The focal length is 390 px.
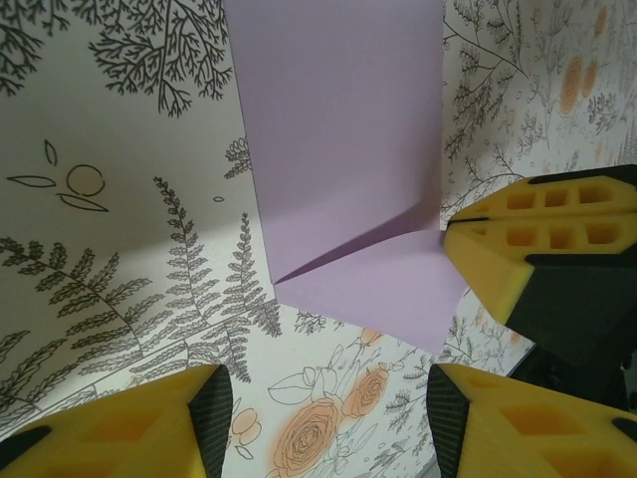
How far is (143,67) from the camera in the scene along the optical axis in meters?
0.088

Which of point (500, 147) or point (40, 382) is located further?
point (500, 147)

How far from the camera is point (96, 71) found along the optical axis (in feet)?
0.269

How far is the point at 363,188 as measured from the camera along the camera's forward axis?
0.152 meters

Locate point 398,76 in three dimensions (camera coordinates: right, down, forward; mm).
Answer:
(29, -63, 148)

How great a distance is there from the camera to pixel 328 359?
0.167 metres

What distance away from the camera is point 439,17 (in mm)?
155

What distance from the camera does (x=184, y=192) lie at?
0.337 ft

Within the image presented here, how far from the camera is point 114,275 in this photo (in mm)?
96

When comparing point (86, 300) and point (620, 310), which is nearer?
point (86, 300)

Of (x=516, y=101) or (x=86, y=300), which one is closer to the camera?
(x=86, y=300)

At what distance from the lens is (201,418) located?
0.074 meters

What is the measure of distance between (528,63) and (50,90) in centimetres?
23.6

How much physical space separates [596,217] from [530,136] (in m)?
0.141

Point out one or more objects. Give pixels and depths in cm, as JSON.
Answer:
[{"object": "paper", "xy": [344, 129], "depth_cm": 13.6}]

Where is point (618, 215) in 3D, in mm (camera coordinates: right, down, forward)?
(99, -8, 128)

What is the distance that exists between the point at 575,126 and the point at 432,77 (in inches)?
8.47

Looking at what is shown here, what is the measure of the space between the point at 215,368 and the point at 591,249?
0.118 metres
